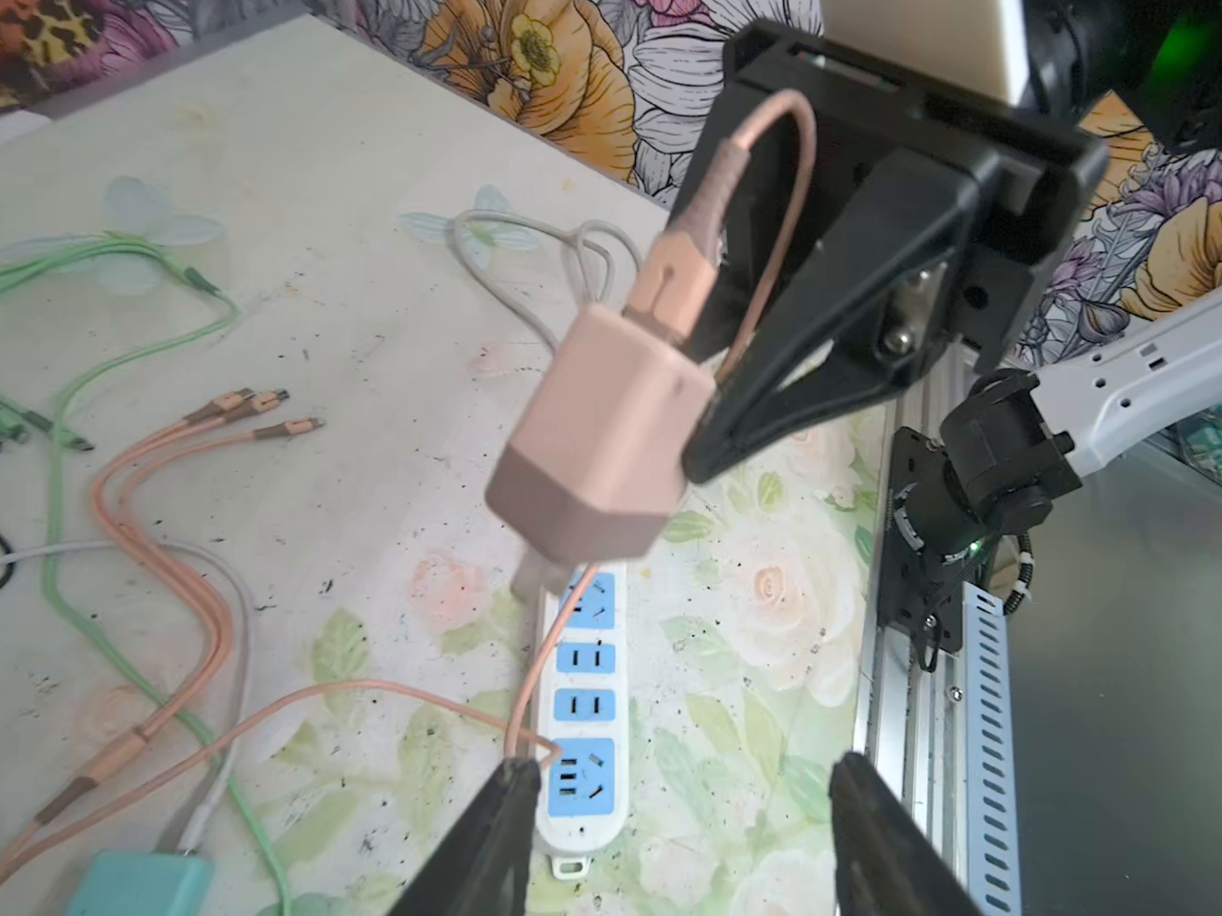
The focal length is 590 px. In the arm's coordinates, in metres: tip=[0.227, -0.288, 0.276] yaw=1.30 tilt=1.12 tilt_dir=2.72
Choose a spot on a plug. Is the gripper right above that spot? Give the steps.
Plug: at (608, 440)
Going straight down, the gripper lands at: (523, 881)
Offset right in the image ~ -0.018 m, ignoring height (the point only appears right of the landing spot because of the viewpoint)
Offset up in the image ~ 0.053 m
Image right, in the arm's axes = (cos(yaw), sin(yaw)) = (cos(1.30), sin(1.30)) = (0.267, 0.964)
Image up, in the arm's axes = (-sin(yaw), cos(yaw)) = (-0.964, 0.267)
Move = offset right * image right + offset up * image up = -0.018 * (0.267, 0.964) + 0.053 * (-0.964, 0.267) = (-0.056, -0.003) m
Target = tip + move = (0.227, -0.288) + (-0.056, -0.003) = (0.171, -0.291) m
Distance to move = sqrt((-0.056)**2 + (-0.003)**2) = 0.056 m
Lined up (within 0.02 m)? 0.056 >= 0.02, so no
